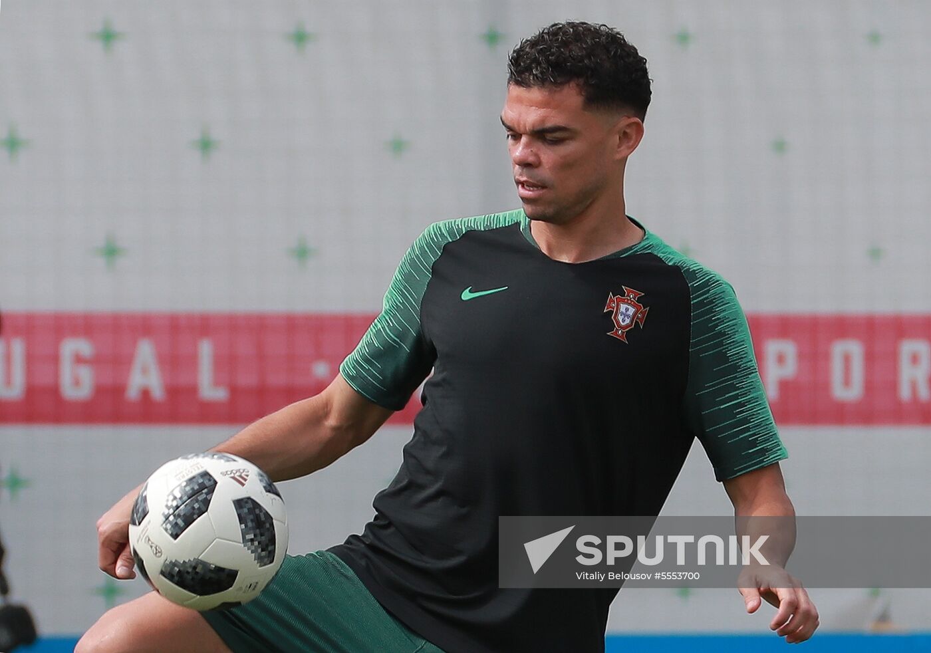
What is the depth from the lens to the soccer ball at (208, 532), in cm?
1608.3
